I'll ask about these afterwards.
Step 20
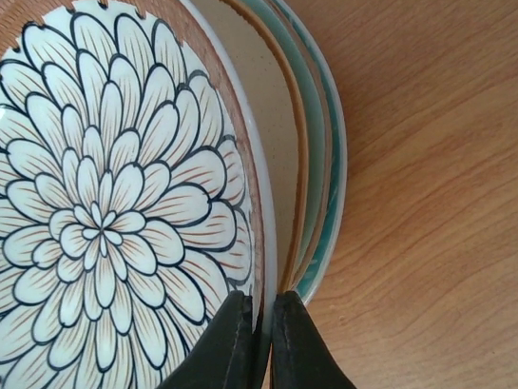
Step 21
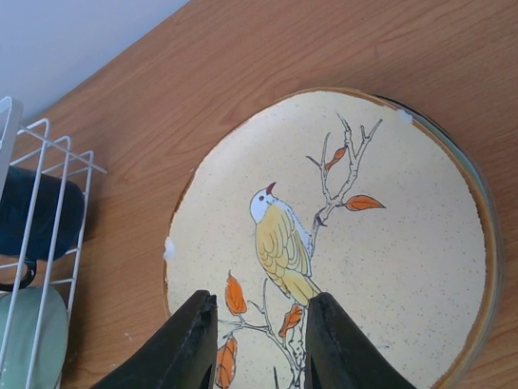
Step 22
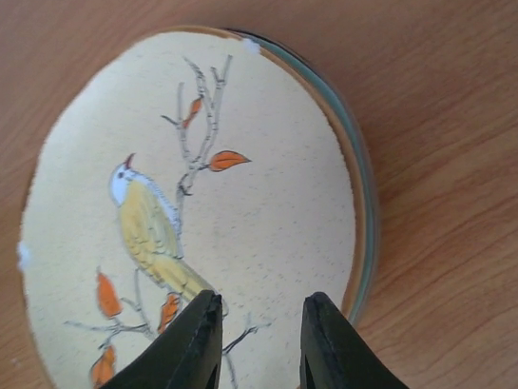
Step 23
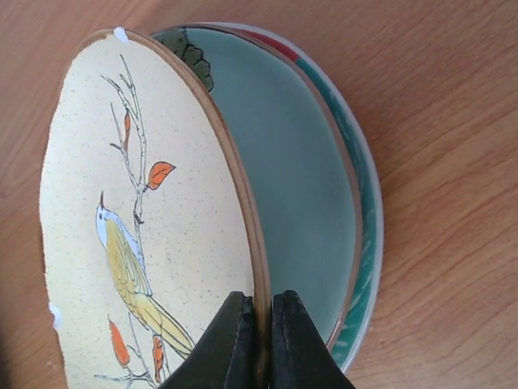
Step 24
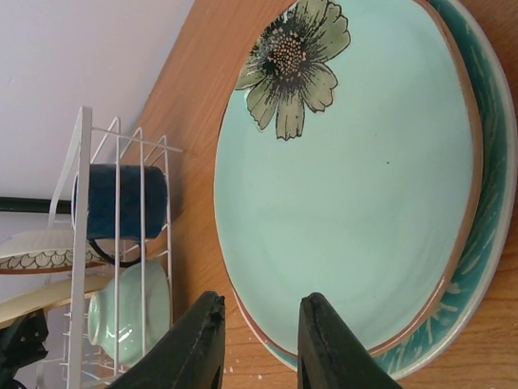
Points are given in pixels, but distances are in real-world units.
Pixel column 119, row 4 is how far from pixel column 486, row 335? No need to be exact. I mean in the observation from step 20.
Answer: 20 cm
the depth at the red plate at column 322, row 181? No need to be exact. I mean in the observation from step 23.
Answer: 15 cm
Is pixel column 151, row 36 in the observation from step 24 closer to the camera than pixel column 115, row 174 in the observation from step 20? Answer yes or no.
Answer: no
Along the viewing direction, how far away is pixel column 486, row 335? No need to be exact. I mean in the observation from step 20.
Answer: 15 cm
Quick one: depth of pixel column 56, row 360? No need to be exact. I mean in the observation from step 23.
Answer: 29 cm
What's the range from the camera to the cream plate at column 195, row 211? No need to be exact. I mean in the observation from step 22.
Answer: 18 cm
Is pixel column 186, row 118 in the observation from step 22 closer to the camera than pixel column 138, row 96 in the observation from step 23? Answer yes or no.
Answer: no
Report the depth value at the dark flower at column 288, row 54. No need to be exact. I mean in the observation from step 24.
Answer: 23 cm
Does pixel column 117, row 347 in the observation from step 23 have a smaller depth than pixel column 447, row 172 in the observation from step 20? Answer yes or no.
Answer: no
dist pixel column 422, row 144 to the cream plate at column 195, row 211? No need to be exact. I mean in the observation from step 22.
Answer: 11 cm
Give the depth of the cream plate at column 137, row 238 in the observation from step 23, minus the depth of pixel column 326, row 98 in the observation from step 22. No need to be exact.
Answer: 3 cm
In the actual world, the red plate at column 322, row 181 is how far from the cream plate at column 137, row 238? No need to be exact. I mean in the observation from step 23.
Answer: 9 cm
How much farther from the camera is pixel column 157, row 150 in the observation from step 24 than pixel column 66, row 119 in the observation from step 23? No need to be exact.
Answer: 34 cm
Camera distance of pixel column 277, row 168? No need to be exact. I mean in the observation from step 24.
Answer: 25 cm
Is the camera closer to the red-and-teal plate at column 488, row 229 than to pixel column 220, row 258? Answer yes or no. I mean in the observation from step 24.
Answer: yes
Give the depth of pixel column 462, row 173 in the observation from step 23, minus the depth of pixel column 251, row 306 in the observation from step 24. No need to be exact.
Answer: -8 cm
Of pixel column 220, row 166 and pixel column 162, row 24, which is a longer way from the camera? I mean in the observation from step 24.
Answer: pixel column 162, row 24
